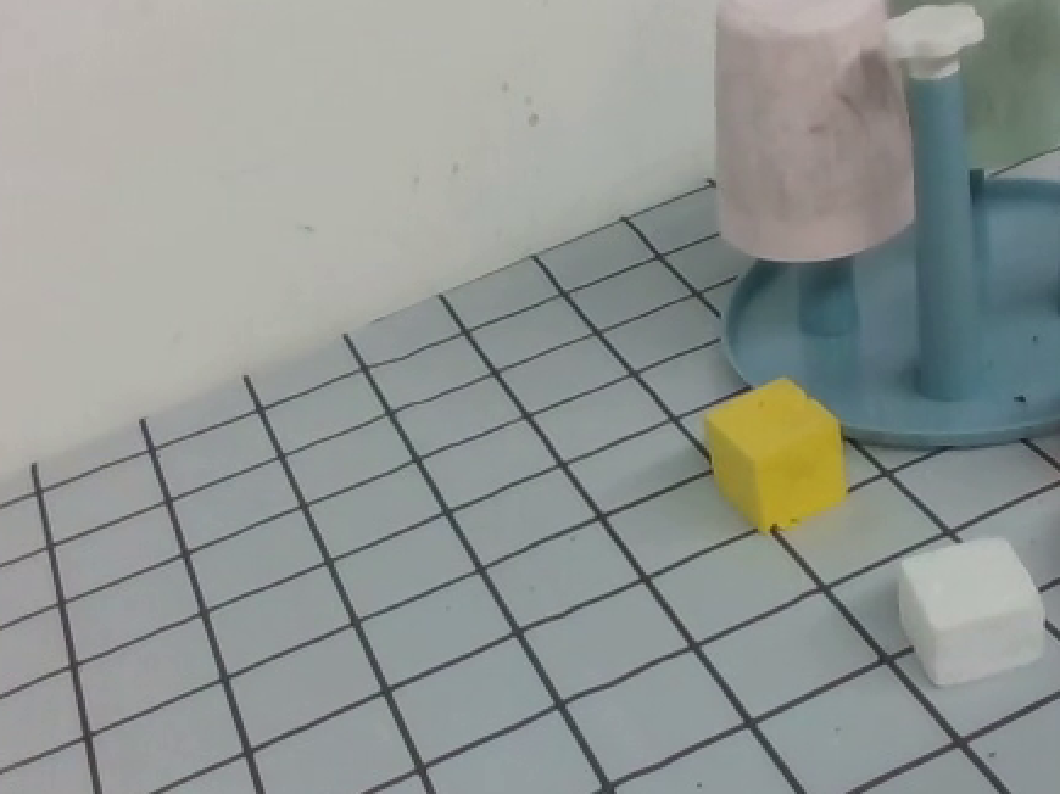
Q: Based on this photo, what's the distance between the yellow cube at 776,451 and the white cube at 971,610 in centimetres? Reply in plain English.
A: The white cube at 971,610 lies at a distance from the yellow cube at 776,451 of about 9.5 cm.
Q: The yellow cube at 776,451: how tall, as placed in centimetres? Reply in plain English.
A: The yellow cube at 776,451 stands 3.6 cm high.
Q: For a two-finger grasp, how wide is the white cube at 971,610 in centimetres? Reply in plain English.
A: The real-world width of the white cube at 971,610 is close to 4.0 cm.
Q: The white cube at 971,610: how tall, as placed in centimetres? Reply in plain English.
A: The white cube at 971,610 rises 2.8 cm from the table.
